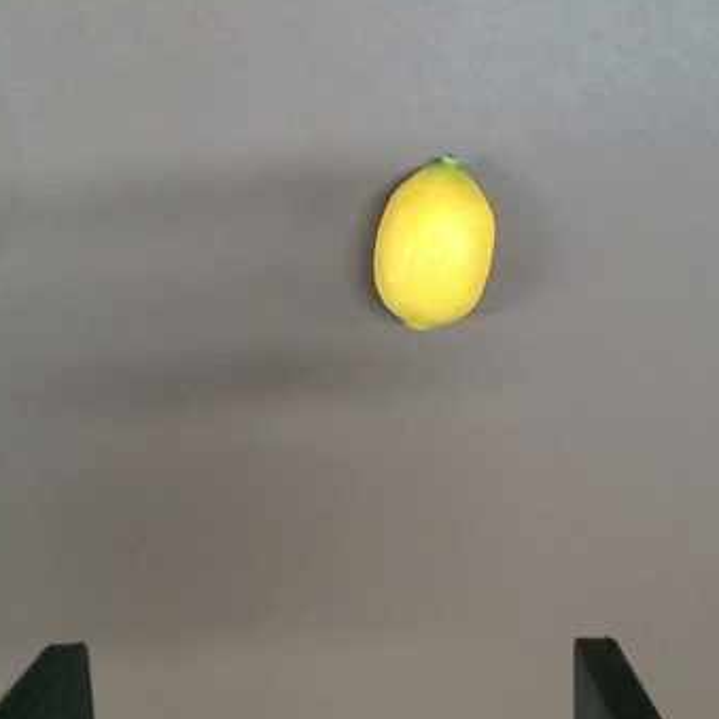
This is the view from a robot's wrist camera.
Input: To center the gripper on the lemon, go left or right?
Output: right
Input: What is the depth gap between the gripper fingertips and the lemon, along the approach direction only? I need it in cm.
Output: 24.8
